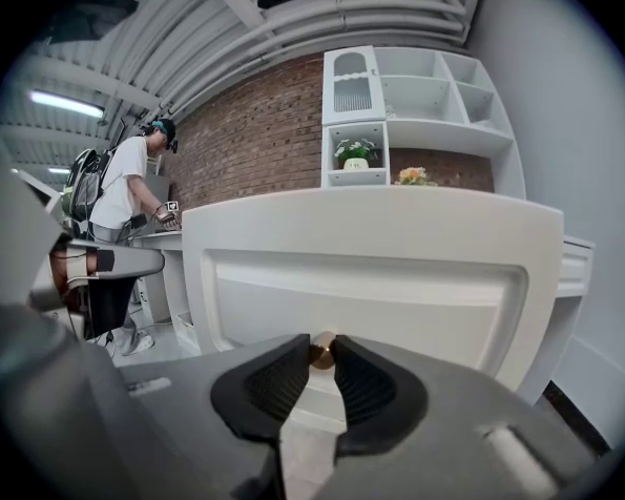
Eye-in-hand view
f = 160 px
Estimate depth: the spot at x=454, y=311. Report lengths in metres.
It's 0.086 m away.
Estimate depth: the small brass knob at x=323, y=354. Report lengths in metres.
It's 0.095 m away.
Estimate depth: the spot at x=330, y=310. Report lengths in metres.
It's 0.113 m away.
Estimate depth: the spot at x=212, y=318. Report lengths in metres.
It's 0.148 m away.
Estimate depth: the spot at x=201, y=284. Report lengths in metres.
It's 0.149 m away.
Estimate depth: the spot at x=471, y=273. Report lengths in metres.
It's 0.083 m away.
